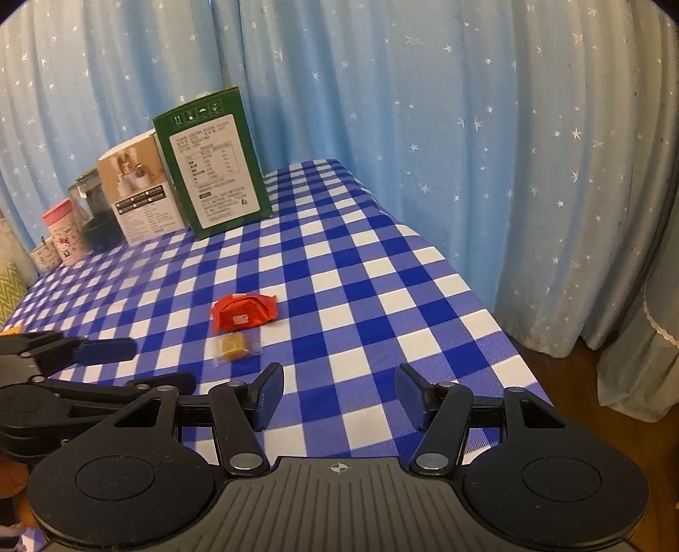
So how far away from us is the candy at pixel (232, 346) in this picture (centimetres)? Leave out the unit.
25.5
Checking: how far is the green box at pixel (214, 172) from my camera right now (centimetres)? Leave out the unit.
39.4
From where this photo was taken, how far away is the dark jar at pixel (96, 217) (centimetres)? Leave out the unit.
49.6
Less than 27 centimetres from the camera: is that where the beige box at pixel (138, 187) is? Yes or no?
No.
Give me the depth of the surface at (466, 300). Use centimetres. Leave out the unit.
26.4
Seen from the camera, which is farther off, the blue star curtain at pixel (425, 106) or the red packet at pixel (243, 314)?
blue star curtain
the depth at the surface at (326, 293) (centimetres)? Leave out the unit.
30.4
